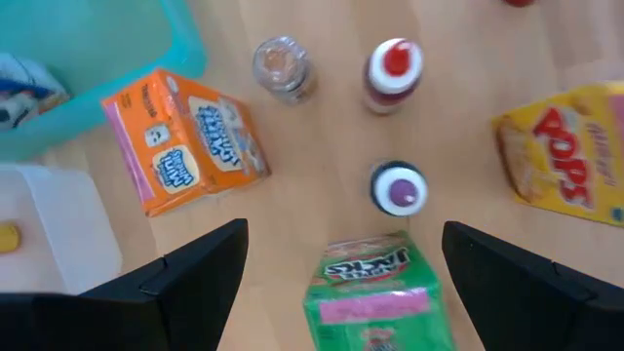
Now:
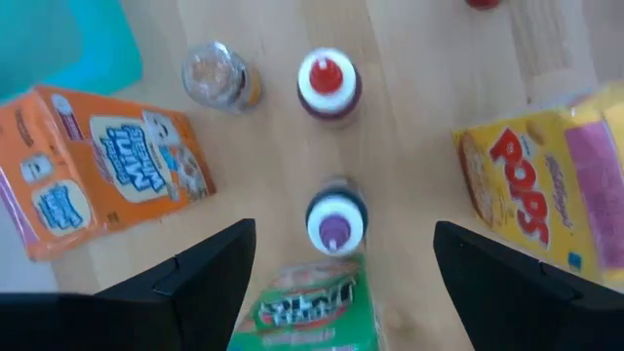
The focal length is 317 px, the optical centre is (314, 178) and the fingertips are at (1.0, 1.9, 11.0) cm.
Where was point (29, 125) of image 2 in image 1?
[153, 98]
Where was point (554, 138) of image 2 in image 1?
[599, 107]
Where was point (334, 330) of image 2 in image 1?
[401, 279]
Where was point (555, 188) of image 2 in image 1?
[598, 153]
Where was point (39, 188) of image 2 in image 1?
[159, 152]
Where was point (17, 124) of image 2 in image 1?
[142, 98]
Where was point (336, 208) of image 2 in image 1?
[404, 174]
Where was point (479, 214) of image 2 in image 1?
[517, 192]
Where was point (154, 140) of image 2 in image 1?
[228, 122]
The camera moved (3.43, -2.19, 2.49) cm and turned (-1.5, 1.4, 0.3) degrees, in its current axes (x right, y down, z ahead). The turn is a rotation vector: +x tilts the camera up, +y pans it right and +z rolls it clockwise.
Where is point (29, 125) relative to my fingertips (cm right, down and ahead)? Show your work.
In image 1: (153, 98)
Lens distortion: small
Corrected for the turn = (153, 98) rotated by (1.5, -1.4, -0.3) degrees = (142, 89)
Disparity in x = 142 - 29 = 113 px
Pixels from centre = 142 - 314 = -172 px
Depth = (focal length * move right - pixels from centre * move ahead) / disparity = (317 * 3.43 - (-172) * 2.49) / 113 = (1087.31 - (-428.28)) / 113 = 1515.59 / 113 = 13.4 cm
Right of the camera ≈ -12.2 cm
Down from the camera ≈ -2.3 cm
From the fingertips = (right, down, depth) - fingertips = (-12.2, -2.3, 13.4) - (1.0, 1.9, 11.0) = (-13.2, -4.2, 2.4) cm
If I closed now, would that point be between the fingertips? no
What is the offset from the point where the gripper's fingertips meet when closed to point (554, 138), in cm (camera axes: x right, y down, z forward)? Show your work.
In image 1: (599, 107)
Lens distortion: small
Corrected for the turn = (599, 107) rotated by (1.5, -1.4, -0.3) degrees = (587, 98)
Disparity in y = 98 - 138 = -40 px
Pixels from centre = 98 - 178 = -80 px
Depth = (focal length * move down - pixels from centre * move ahead) / disparity = (317 * (-2.19) - (-80) * 2.49) / (-40) = (-694.23 - (-199.2)) / (-40) = -495.03 / (-40) = 12.4 cm
Right of the camera = (x - centre x) * depth / focal length = (554 - 314) * 12.4 / 317 = 9.4 cm
Down from the camera = (y - centre y) * depth / focal length = (138 - 178) * 12.4 / 317 = -1.6 cm
From the fingertips = (right, down, depth) - fingertips = (9.4, -1.6, 12.4) - (1.0, 1.9, 11.0) = (8.4, -3.5, 1.4) cm
If I closed now, would that point be between the fingertips? no
